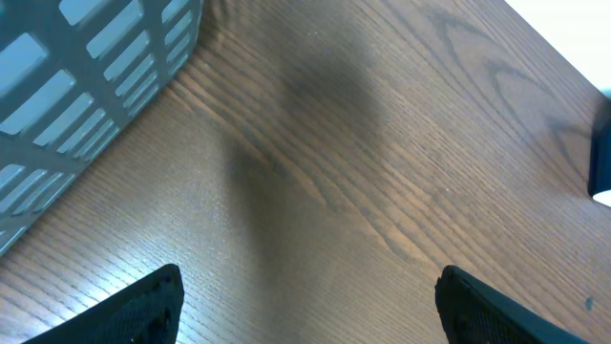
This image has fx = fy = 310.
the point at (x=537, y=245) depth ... 0.35 m.
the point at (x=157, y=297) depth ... 0.08 m.
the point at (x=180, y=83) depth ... 0.26 m.
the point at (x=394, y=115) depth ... 0.32 m.
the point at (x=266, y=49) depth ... 0.28 m.
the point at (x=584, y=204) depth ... 0.38 m.
